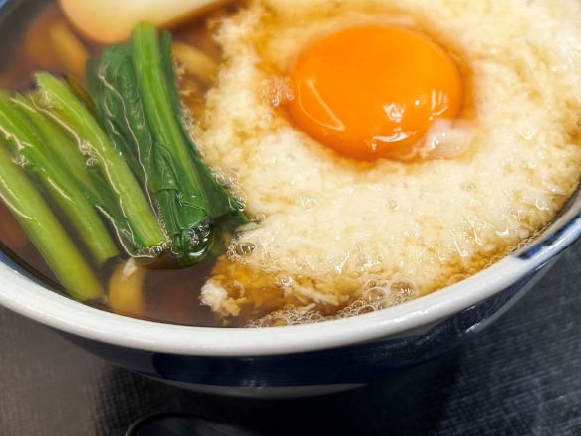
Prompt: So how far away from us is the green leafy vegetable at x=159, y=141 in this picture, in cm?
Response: ~23.3cm.

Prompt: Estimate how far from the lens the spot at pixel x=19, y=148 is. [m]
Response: ~0.230m.

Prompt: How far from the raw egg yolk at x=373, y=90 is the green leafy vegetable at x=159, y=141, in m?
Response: ~0.049m.

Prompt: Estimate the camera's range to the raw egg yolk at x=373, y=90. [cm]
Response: ~25.0cm.

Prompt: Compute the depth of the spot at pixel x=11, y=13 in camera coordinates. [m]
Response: ~0.260m.

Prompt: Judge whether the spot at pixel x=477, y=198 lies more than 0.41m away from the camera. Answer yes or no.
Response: No.

